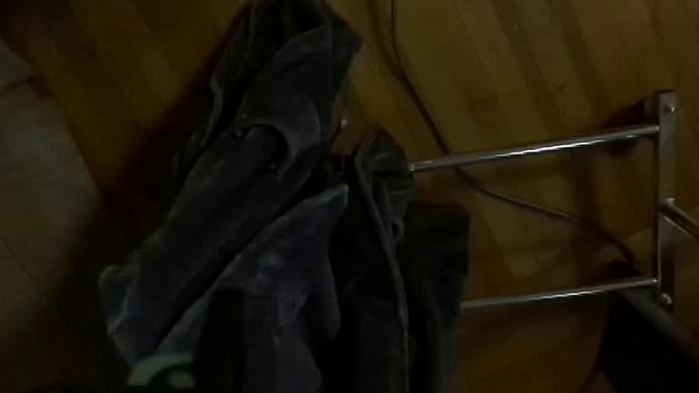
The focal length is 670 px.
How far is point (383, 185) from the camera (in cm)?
101.2
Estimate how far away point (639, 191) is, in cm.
116.8
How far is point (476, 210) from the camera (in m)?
1.21
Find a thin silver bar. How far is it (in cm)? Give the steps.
Pixel: (636, 132)
Edge pixels: (409, 168), (658, 128)
Size in the image = sqrt((658 - 409)**2 + (168 - 128)**2) = 252 px
Actual size ~ 38.2 cm
Depth = focal length * actual size / size in the image = 670 * 38.2 / 252 = 101.6 cm
